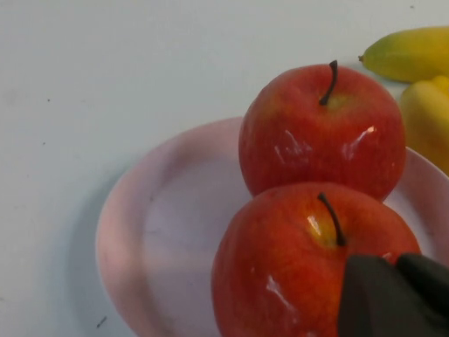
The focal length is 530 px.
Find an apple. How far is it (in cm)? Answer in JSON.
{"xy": [324, 122], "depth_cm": 22.7}
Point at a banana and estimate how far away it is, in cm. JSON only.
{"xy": [417, 54], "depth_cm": 36.1}
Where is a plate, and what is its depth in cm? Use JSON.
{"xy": [167, 213], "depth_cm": 29.7}
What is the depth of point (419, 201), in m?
0.285
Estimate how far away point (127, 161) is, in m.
0.335
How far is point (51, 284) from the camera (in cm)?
26.8
